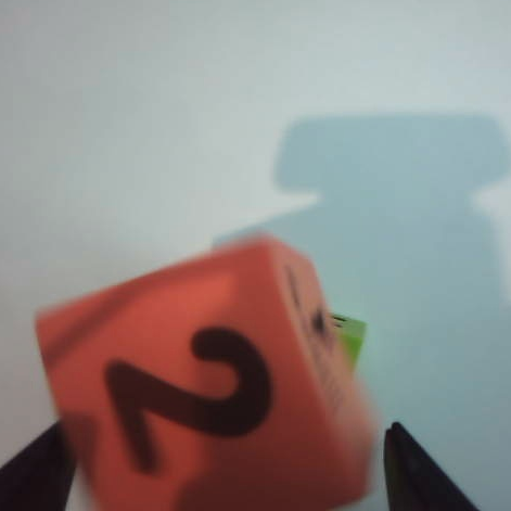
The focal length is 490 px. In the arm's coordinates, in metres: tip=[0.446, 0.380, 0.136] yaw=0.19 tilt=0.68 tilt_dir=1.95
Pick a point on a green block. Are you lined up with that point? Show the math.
Green block: pixel (352, 329)
Spot straight below the gripper: (233, 441)
Error right in the image ≈ 0.021 m
Error up in the image ≈ 0.018 m
Image right, in the arm's axes = (cos(yaw), sin(yaw)) = (cos(0.19), sin(0.19)) = (0.982, 0.189)
Image up, in the arm's axes = (-sin(yaw), cos(yaw)) = (-0.189, 0.982)
Move = error right × image right + error up × image up = 0.021 × (0.982, 0.189) + 0.018 × (-0.189, 0.982) = (0.017, 0.022) m
New position = tip + move = (0.446, 0.380) + (0.017, 0.022) = (0.463, 0.402) m
Length of the move = √(0.017² + 0.022²) = 0.028 m
Lined up (within 0.02 m)? 0.028 ≥ 0.02, so no
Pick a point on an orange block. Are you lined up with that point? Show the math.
Orange block: pixel (206, 392)
Spot straight below the gripper: (233, 441)
Error right in the image ≈ -0.003 m
Error up in the image ≈ 0.011 m
Image right, in the arm's axes = (cos(yaw), sin(yaw)) = (cos(0.19), sin(0.19)) = (0.982, 0.189)
Image up, in the arm's axes = (-sin(yaw), cos(yaw)) = (-0.189, 0.982)
Move = error right × image right + error up × image up = -0.003 × (0.982, 0.189) + 0.011 × (-0.189, 0.982) = (-0.005, 0.010) m
New position = tip + move = (0.446, 0.380) + (-0.005, 0.010) = (0.441, 0.390) m
Length of the move = √((-0.005)² + 0.010²) = 0.011 m
Lined up (within 0.02 m)? 0.011 < 0.02, so yes
